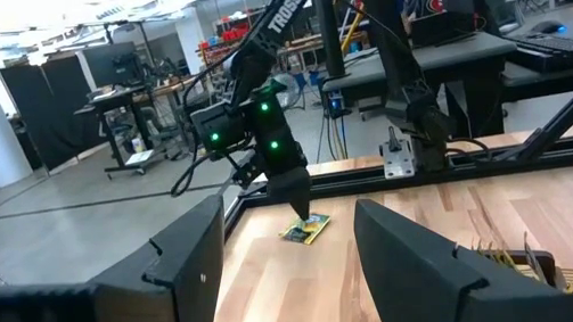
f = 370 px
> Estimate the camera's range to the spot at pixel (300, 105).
5.231 metres
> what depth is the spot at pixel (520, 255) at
0.353 metres
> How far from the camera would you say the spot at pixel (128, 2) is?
5.065 metres
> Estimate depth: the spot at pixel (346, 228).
0.595 metres
